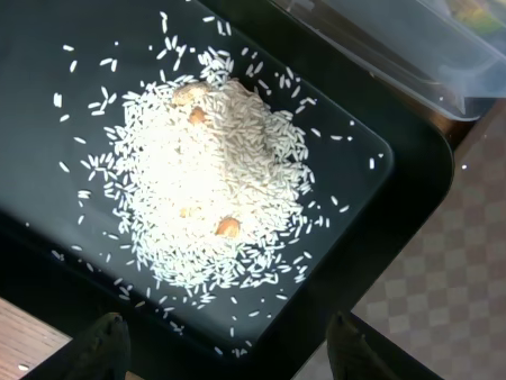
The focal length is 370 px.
hmm, the black tray at (x=178, y=361)... left of my hand or right?
left

Estimate the vertical offset, in the gripper's frame, from the end-effector axis to the black tray at (x=178, y=361). (in centimeters) Roughly is fine. Write numbers in words.
down: eleven centimetres

Along the gripper's pointing direction, how far is the fingertip plane from the black tray at (x=178, y=361) in centimeters? Roughly is fine. Write numbers in words.
eight centimetres

